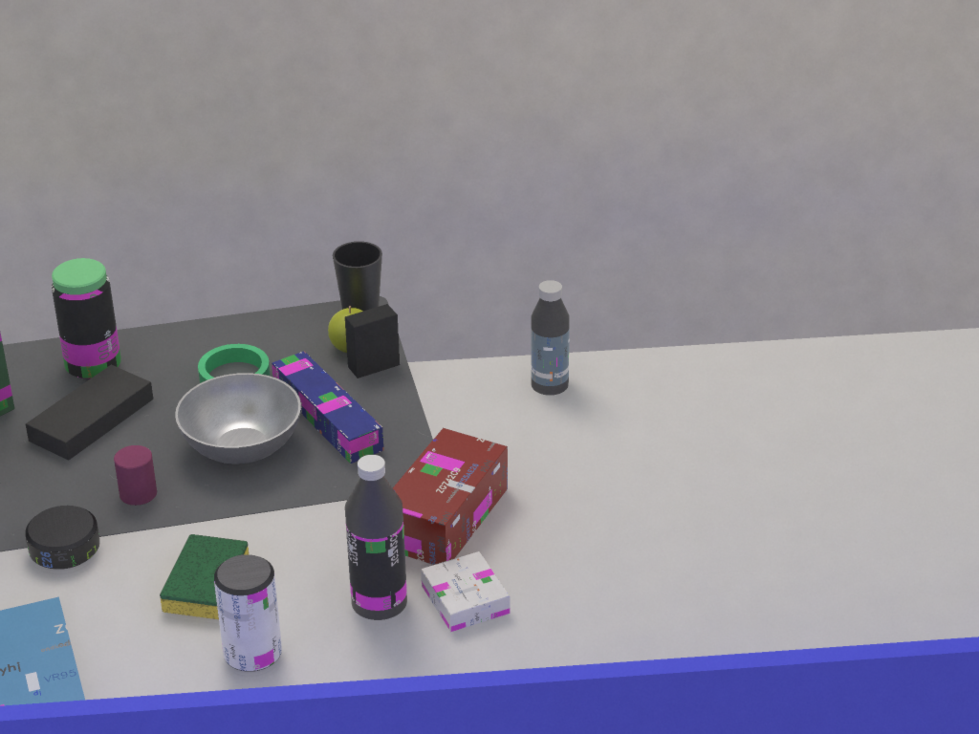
Query: From where this photo was taken, how far away is the jar at <85, 317>, in m?
Result: 2.60
Query: From where this photo was taken, how far away is the bottle at <376, 544>, in m?
Result: 2.20
Query: From where this photo was taken, how far away is the point at <240, 574>, in m?
Result: 2.15
